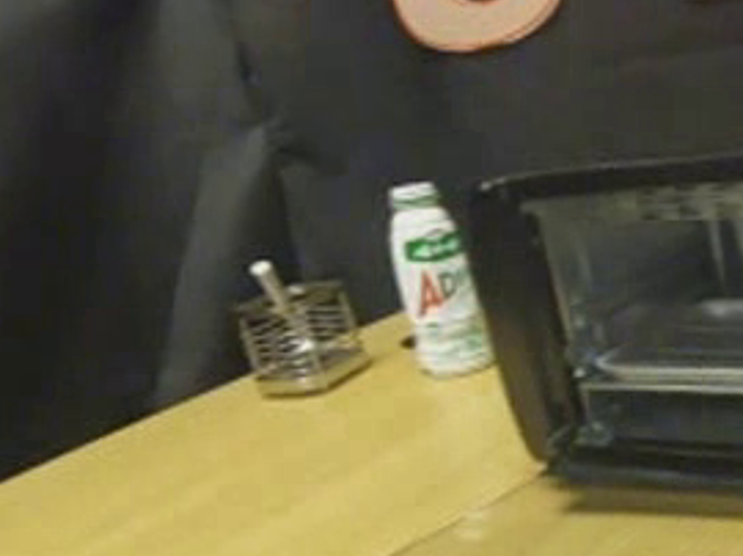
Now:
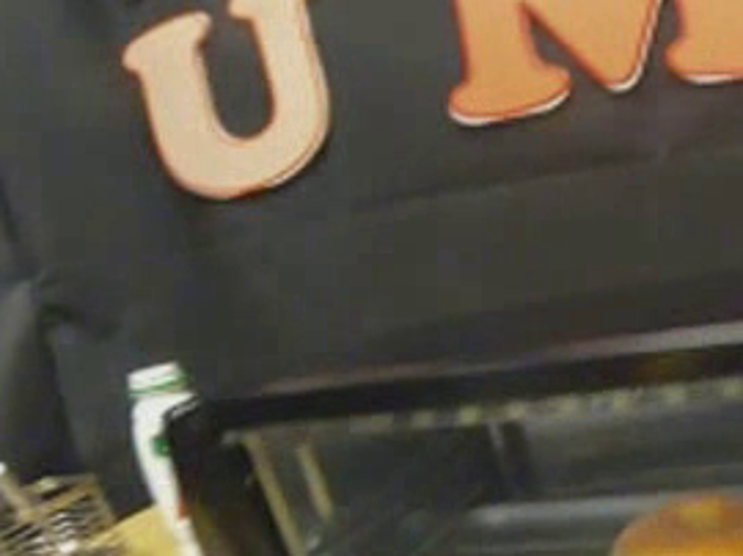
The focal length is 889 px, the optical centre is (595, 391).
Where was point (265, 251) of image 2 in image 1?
[496, 100]
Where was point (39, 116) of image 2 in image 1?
out of view
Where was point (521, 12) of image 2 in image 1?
out of view
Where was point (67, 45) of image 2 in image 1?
out of view
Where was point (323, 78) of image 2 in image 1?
out of view
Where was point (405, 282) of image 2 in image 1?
[632, 137]
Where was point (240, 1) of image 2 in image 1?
out of view
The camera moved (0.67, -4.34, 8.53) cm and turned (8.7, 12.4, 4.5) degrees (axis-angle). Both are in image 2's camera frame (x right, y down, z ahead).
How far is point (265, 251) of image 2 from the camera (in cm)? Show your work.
Match in image 1: (496, 100)
Lens distortion: too large to triangulate
Estimated depth: about 94.0 cm
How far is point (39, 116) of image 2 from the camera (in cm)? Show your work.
Match in image 1: out of view, so can't triangulate
Estimated depth: about 96.1 cm
